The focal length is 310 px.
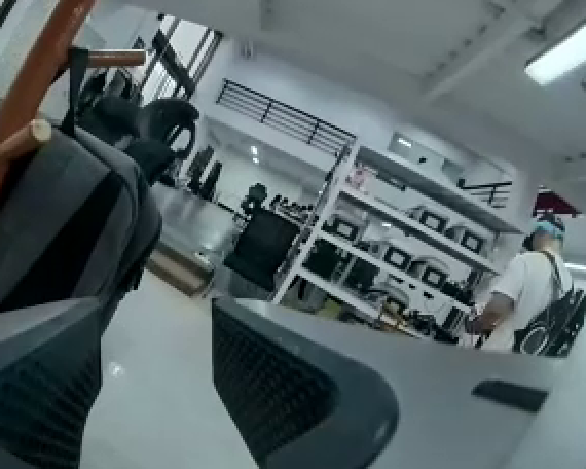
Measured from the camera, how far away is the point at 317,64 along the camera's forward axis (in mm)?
3144

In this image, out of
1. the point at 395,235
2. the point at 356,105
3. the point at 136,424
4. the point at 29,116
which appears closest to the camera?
the point at 29,116

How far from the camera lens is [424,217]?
2.81m

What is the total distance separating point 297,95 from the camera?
507.5cm

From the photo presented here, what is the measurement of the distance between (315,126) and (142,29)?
3190 millimetres

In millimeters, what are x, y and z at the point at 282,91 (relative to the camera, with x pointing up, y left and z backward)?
(2343, 52, -4985)

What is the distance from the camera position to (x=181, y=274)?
2560mm

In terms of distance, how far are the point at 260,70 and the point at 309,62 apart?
197.0cm

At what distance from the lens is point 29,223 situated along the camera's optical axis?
0.653 ft

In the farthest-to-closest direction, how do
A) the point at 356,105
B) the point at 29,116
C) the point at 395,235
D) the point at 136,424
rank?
the point at 356,105 → the point at 395,235 → the point at 136,424 → the point at 29,116

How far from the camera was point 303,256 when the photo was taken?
2.56m

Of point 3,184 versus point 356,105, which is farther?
point 356,105

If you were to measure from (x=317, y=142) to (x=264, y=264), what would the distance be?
2.97 meters

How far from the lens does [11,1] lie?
147.0 cm

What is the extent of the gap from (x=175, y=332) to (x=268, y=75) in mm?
4429

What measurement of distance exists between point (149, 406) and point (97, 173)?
50.69 inches

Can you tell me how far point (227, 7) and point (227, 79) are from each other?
2.04 metres

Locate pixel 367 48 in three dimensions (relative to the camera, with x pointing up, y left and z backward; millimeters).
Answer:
(1711, -834, -2836)

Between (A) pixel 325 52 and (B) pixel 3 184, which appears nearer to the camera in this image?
(B) pixel 3 184

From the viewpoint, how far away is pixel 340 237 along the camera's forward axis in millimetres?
2744

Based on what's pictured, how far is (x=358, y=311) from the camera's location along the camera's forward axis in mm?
2725

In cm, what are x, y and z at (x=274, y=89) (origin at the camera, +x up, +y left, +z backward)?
(237.7, 18.6, -494.5)

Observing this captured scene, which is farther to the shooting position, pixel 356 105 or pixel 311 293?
pixel 356 105
